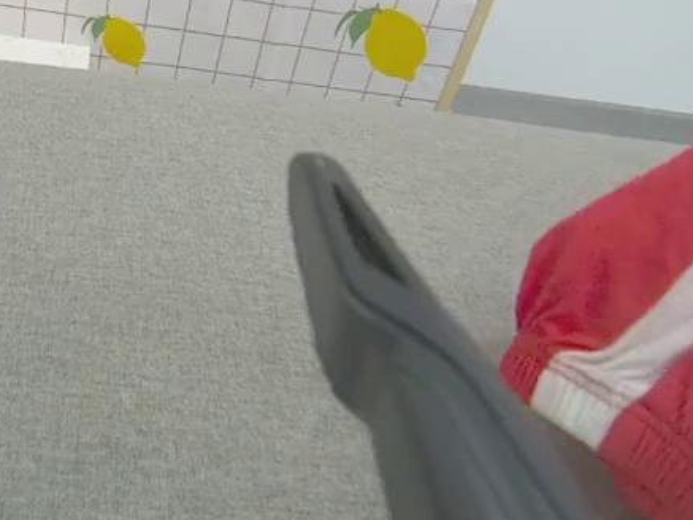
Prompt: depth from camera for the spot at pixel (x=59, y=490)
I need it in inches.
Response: 8.7 inches

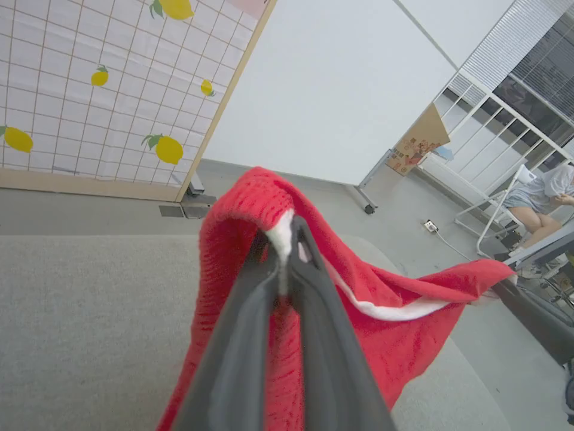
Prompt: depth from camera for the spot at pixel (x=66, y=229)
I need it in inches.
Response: 28.0 inches

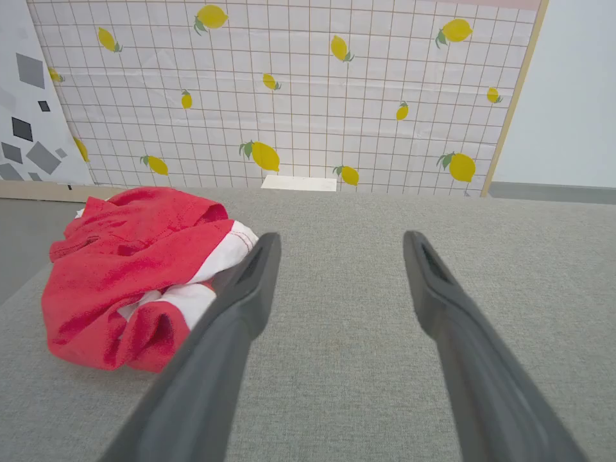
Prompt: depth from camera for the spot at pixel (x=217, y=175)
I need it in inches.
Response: 40.4 inches

